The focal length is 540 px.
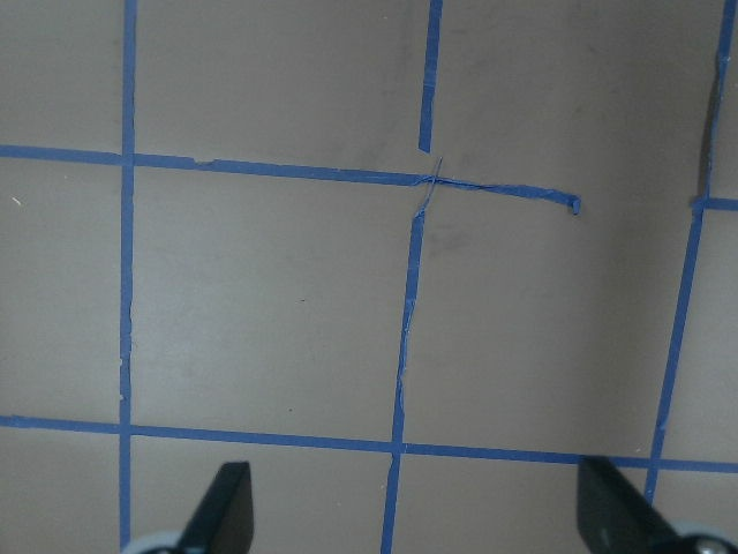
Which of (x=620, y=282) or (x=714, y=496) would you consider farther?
(x=714, y=496)

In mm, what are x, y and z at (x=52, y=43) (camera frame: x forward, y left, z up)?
(425, 254, 188)

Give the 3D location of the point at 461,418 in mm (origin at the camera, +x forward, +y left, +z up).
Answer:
(480, -82, -125)

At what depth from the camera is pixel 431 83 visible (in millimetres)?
434

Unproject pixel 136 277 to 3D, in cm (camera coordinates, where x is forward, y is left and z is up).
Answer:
(45.6, 19.9, 0.1)

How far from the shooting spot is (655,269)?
1.509 feet

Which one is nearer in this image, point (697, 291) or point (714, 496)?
point (697, 291)

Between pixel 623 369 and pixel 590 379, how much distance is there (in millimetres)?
30

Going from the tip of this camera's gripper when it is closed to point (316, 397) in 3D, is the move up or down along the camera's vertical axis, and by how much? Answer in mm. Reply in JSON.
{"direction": "down", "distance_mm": 48}

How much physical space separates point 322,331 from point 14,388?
0.911 ft

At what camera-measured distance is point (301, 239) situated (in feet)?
1.486

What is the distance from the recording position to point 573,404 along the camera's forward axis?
1.572 ft

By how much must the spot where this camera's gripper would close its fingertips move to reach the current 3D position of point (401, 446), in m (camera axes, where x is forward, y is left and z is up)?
(0.323, -0.016, -0.093)

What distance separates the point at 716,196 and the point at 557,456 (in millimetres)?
264

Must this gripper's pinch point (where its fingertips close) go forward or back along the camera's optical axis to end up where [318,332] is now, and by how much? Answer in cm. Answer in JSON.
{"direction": "forward", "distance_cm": 30.6}

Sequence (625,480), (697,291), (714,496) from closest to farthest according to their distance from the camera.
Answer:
(625,480) → (697,291) → (714,496)

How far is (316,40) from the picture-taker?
0.427 m

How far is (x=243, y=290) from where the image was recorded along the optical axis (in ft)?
1.507

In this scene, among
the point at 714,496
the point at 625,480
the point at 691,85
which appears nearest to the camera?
the point at 625,480

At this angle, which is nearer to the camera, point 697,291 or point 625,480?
point 625,480

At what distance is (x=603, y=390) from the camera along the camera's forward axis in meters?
0.477

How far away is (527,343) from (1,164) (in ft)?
1.538

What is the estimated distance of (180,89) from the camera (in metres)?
0.432

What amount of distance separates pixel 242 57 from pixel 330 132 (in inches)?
3.57

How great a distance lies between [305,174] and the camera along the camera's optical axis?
44.4cm

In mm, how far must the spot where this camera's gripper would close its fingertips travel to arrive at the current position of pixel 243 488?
51

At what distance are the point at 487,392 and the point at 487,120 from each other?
23.4 centimetres
